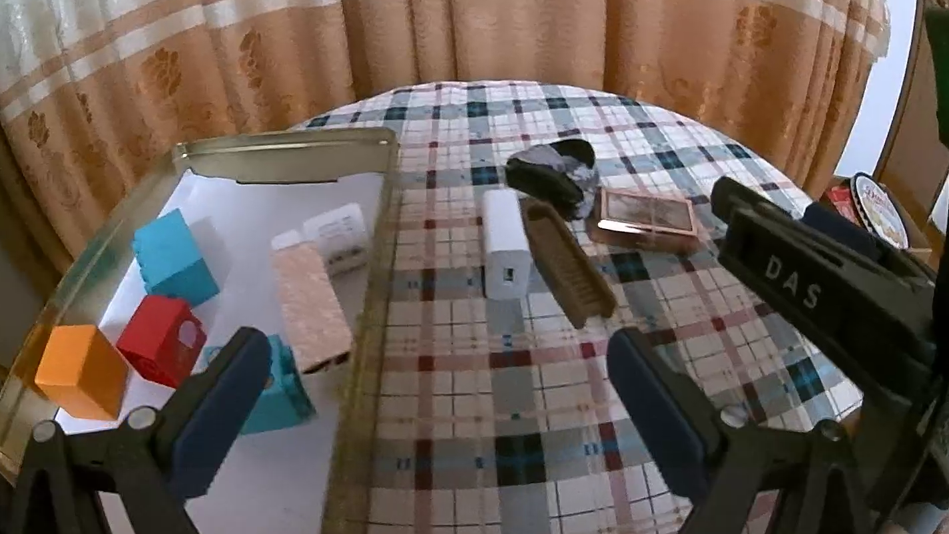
Operator: To slide the brown comb-like bar located at (573, 266) toward the red block located at (163, 346), which way do I push it, left or right, from the camera's view?
Robot: left
Operator: If this photo were printed mirror-reversed across a two-page spread, which page would the red block located at (163, 346) be on, left or right?
Robot: right
Operator: Which way, left or right, should you tell someone standing in front of the camera and facing it to turn so the pale patterned bar located at (310, 309) is straight ahead?
Robot: right
